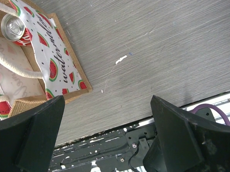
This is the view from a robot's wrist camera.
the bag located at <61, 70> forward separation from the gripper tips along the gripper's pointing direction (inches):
4.9
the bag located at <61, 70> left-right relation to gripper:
left
